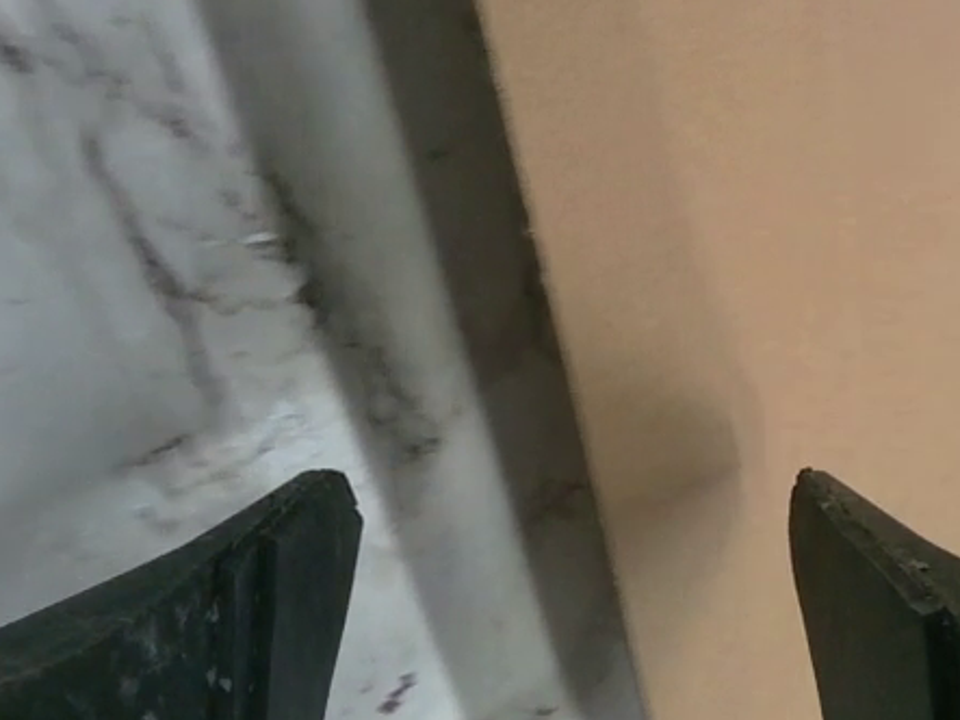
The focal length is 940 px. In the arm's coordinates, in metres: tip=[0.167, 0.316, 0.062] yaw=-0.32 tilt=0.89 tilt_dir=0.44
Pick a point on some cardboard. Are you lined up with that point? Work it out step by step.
Cardboard: pixel (861, 55)
Spot straight below the gripper: (568, 489)
Gap right in the picture ≈ 0.052 m
Gap up in the picture ≈ 0.066 m
Picture right, in the arm's axes = (cos(yaw), sin(yaw)) = (cos(-0.32), sin(-0.32)) = (0.949, -0.315)
Picture up, in the arm's axes = (-sin(yaw), cos(yaw)) = (0.315, 0.949)
Move = gap right * picture right + gap up * picture up = 0.052 * (0.949, -0.315) + 0.066 * (0.315, 0.949) = (0.070, 0.046) m
Target = tip + move = (0.167, 0.316) + (0.070, 0.046) = (0.237, 0.362) m
Length of the move = sqrt(0.070^2 + 0.046^2) = 0.084 m
Lined up (within 0.02 m)? 0.084 >= 0.02, so no
